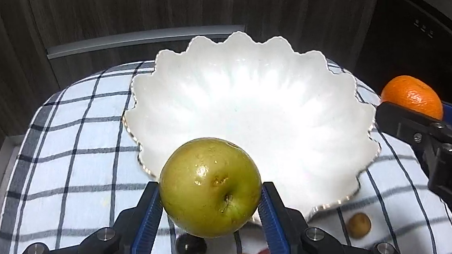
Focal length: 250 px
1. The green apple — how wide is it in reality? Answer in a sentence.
The breadth of the green apple is about 45 millimetres.
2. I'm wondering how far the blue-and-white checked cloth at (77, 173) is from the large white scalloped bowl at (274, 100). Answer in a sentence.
The large white scalloped bowl at (274, 100) and the blue-and-white checked cloth at (77, 173) sit about 279 millimetres from each other.
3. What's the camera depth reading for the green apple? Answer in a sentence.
The camera depth at the green apple is 97 millimetres.
